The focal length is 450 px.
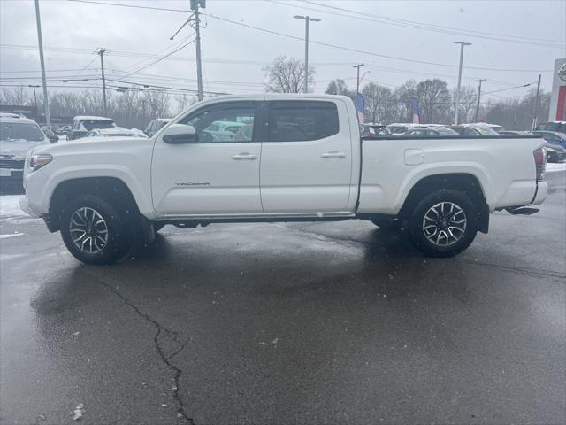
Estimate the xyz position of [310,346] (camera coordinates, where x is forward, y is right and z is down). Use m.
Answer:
(3.59, 0.22, 1.06)

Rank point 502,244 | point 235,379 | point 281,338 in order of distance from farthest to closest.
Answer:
1. point 502,244
2. point 281,338
3. point 235,379

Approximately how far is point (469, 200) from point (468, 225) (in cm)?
32

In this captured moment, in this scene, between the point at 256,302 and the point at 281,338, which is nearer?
the point at 281,338

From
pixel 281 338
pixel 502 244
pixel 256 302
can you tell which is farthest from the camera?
pixel 502 244

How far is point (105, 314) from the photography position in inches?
167

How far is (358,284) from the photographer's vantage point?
499cm

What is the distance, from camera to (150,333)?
3.85 metres

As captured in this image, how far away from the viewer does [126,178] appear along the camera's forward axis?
5422 mm

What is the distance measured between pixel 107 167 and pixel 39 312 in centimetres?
185

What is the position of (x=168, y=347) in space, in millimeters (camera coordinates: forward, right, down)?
(3592, -909, 1070)

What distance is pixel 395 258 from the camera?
598cm

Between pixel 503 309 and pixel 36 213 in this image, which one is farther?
pixel 36 213

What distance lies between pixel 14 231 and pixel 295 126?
551cm

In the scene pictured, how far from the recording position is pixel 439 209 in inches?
225

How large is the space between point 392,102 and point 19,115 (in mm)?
68317

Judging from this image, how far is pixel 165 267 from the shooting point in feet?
18.5

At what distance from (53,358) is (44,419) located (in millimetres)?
826

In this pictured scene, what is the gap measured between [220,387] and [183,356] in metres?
0.54

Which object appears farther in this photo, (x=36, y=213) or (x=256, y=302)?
(x=36, y=213)

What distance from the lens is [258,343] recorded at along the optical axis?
3641mm

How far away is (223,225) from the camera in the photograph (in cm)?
833

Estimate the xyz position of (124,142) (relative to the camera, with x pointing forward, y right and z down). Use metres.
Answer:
(5.48, -1.92, -0.85)
